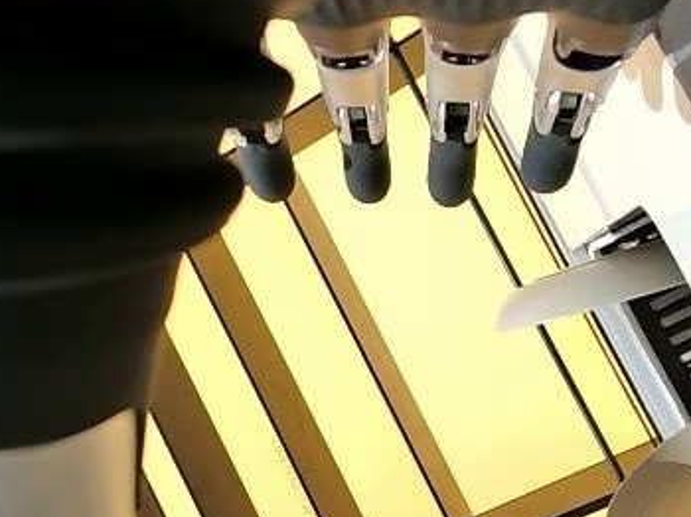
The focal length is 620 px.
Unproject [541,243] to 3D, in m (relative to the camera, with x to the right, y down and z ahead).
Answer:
(0.228, -0.016, 0.732)

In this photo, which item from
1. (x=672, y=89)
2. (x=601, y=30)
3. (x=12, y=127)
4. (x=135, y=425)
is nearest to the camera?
(x=12, y=127)

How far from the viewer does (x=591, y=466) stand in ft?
2.324

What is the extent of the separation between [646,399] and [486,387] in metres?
0.186

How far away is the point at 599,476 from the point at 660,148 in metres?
0.641

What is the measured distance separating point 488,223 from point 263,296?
0.307 m

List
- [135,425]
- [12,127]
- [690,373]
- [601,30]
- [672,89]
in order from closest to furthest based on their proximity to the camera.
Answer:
[12,127] < [135,425] < [601,30] < [672,89] < [690,373]

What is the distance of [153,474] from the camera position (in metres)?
0.893

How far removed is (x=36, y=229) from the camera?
0.053 meters

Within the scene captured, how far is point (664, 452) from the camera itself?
49.3cm

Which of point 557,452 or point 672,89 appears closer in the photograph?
point 672,89

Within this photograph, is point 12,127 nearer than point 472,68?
Yes

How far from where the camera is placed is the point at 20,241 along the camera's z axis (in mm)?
52

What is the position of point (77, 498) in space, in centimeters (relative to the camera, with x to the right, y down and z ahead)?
(-3.0, 2.7, 6.9)

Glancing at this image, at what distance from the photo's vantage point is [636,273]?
0.357 metres

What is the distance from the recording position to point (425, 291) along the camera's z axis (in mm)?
773

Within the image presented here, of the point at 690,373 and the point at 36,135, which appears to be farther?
the point at 690,373

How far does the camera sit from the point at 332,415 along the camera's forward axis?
804 mm

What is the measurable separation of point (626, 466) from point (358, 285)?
0.387 meters

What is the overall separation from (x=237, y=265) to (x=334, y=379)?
0.663ft

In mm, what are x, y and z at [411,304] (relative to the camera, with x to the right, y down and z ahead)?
(83, 58, 778)

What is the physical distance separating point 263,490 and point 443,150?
0.784m

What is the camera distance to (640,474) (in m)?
0.481
